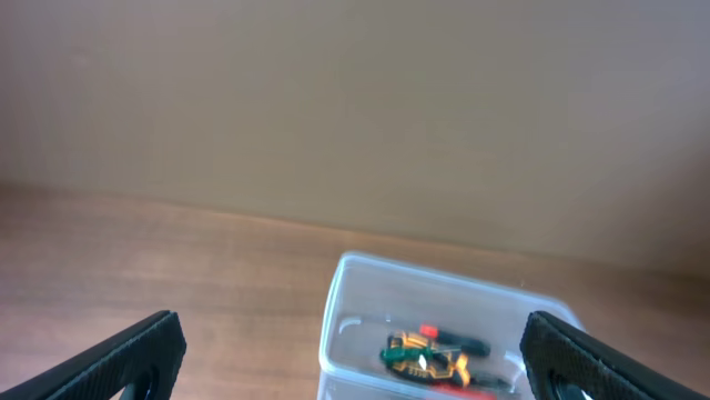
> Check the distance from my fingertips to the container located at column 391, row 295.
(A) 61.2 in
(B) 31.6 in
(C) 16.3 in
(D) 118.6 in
(C)
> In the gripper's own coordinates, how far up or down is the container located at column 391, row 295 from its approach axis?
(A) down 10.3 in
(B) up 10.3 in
(A)
